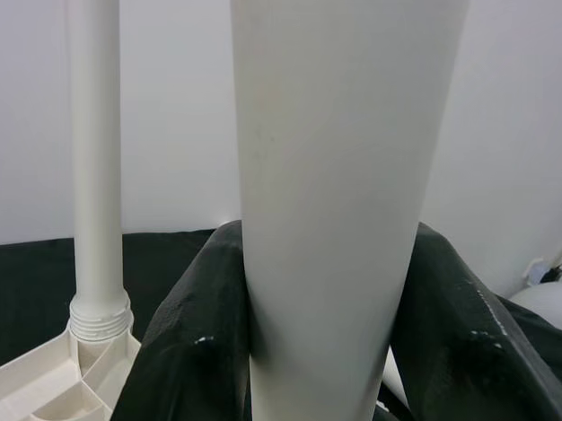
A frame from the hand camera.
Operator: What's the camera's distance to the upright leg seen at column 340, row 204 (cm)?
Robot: Roughly 5.7 centimeters from the viewpoint.
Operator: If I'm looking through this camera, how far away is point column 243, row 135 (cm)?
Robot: Roughly 6.1 centimeters.
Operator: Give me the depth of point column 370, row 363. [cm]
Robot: Close to 7.2 centimeters.
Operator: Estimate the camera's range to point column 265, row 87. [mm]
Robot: 57 millimeters or so.
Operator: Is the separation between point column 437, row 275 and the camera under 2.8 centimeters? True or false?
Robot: False.
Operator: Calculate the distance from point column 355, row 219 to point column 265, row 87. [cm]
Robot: roughly 2.5 centimeters
